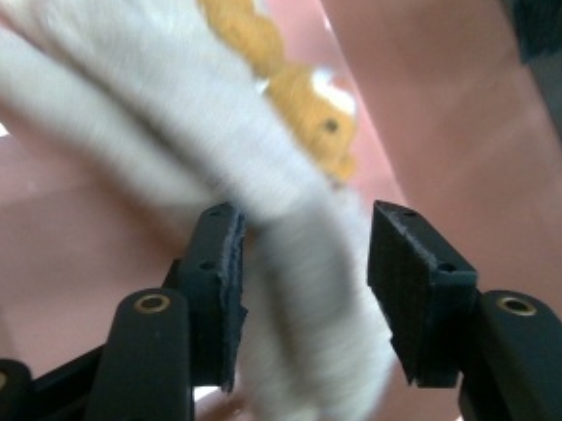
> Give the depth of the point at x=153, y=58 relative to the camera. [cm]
approximately 10.6 centimetres
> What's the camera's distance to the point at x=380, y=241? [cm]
approximately 9.8 centimetres
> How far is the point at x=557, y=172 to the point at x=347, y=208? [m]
approximately 0.084 metres
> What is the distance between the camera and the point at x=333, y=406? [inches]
approximately 4.0 inches
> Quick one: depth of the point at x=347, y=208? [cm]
approximately 12.5 centimetres
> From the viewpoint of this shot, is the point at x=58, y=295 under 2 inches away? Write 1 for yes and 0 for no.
0
